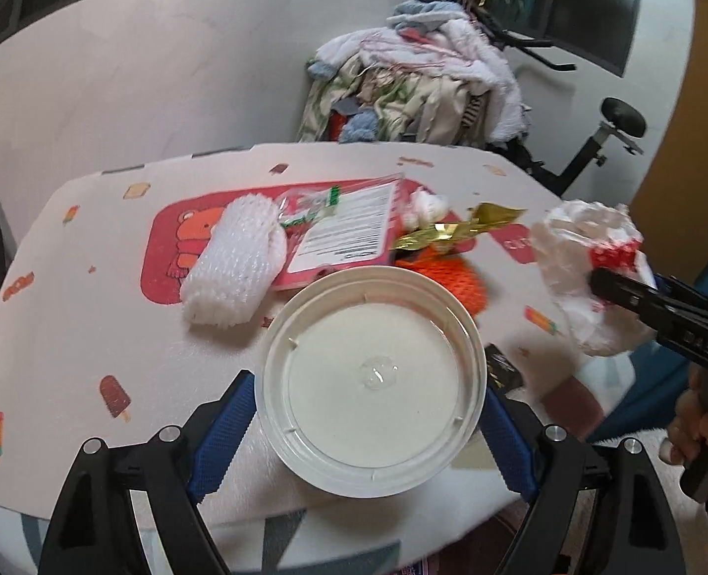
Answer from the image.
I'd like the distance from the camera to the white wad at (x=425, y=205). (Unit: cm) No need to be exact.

Roughly 32 cm.

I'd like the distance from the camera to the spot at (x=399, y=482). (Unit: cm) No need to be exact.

Roughly 9 cm.

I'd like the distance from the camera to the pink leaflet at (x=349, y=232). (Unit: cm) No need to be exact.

Roughly 27 cm.

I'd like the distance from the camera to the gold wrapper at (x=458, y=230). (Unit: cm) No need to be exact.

Roughly 21 cm.

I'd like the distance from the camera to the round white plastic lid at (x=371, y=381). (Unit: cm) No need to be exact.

Roughly 12 cm.

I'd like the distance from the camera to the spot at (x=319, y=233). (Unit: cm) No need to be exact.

Roughly 28 cm.

